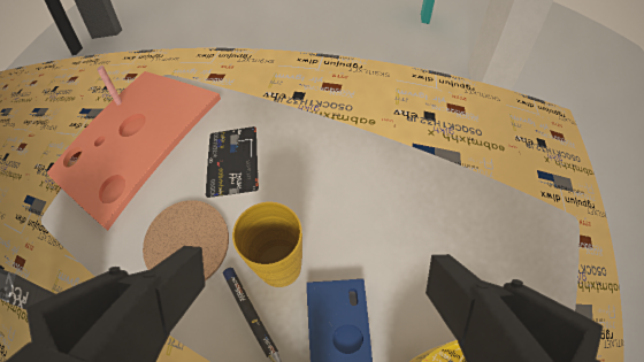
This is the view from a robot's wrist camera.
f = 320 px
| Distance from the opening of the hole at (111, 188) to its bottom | 0.7cm |
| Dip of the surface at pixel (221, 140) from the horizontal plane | 0° |
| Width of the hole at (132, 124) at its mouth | 4.0cm |
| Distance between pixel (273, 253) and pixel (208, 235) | 6.3cm |
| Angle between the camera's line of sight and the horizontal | 56° |
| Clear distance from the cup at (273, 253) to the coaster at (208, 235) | 3.1cm |
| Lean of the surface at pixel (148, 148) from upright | 90° |
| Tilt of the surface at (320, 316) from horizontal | 0° |
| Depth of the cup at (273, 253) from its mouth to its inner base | 6.5cm |
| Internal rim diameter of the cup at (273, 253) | 4.3cm |
